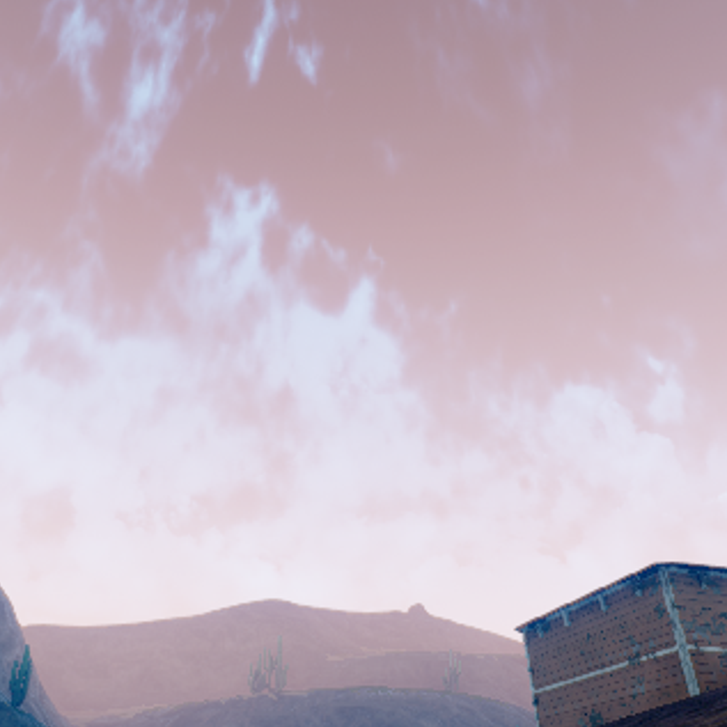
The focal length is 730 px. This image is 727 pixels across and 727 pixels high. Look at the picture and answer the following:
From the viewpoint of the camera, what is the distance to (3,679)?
69347 millimetres

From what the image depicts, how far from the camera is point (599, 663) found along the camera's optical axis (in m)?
24.5

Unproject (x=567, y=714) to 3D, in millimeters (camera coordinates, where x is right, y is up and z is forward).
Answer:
(6394, -11089, 25760)

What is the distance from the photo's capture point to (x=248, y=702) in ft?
269

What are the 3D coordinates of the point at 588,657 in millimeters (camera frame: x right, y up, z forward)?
(6915, -9042, 25046)

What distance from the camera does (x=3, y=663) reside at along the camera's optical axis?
71.1 m

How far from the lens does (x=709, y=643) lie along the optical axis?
21.7m

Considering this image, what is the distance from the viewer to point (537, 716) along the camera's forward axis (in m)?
27.3

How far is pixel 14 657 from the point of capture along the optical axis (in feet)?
245

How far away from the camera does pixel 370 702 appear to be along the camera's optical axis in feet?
254

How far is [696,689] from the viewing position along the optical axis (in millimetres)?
20778
